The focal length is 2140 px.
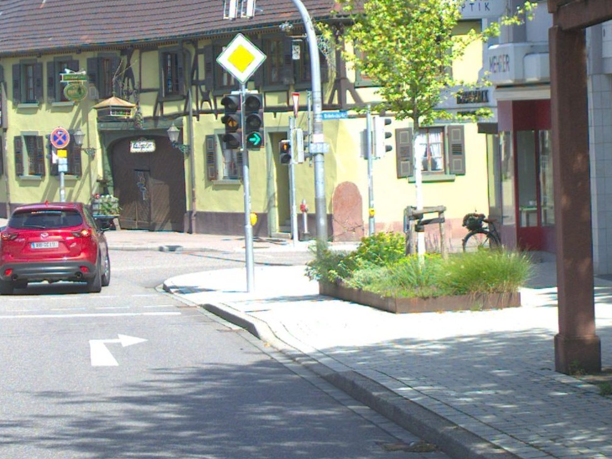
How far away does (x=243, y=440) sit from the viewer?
46.3 ft

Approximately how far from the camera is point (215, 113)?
6692 cm

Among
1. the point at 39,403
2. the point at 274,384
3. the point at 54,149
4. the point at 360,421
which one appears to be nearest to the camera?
the point at 360,421

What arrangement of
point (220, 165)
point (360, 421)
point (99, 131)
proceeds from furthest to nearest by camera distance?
point (99, 131)
point (220, 165)
point (360, 421)

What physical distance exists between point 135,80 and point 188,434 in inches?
2247

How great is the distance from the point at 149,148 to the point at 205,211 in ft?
16.2

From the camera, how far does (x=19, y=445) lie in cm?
1360

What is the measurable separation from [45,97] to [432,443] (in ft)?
203

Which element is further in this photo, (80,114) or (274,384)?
(80,114)

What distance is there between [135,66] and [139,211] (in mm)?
4784

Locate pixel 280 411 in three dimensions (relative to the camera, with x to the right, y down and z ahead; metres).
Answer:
(-0.19, 1.34, 15.89)

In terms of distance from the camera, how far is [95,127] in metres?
64.0

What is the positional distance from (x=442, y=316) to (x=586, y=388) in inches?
357

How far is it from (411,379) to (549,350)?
260 cm

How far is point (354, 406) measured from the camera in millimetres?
16461

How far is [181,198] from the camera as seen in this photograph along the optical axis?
69.0 m

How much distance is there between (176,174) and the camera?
69.7m

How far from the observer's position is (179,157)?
68695 millimetres

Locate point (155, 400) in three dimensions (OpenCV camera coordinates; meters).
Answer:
(-1.17, 1.33, 16.74)

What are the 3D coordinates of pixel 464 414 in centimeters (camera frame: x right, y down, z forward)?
(107, 124, 1454)

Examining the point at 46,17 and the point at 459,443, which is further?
the point at 46,17

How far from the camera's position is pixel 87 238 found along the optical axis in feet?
124
